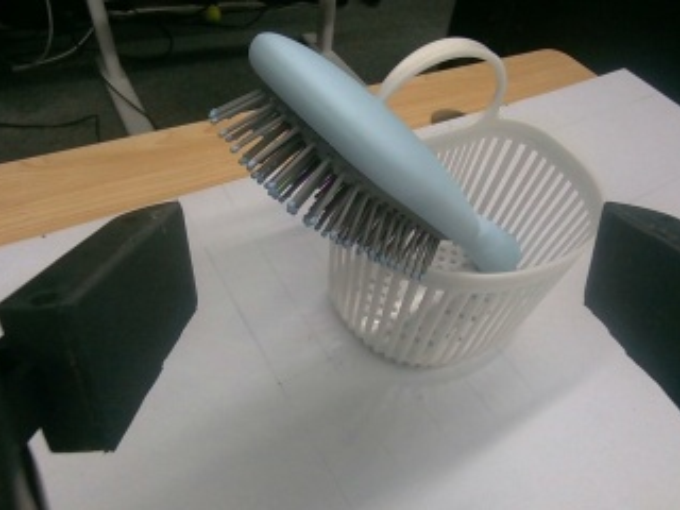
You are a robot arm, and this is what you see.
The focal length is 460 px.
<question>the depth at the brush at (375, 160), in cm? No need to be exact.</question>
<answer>Depth: 12 centimetres.</answer>
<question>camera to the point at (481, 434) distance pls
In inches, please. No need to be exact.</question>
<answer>Estimated at 9 inches.</answer>
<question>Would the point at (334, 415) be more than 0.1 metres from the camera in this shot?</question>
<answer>yes</answer>
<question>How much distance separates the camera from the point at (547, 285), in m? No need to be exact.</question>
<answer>Approximately 0.21 metres.</answer>
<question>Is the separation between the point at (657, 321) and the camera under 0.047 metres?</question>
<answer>no</answer>
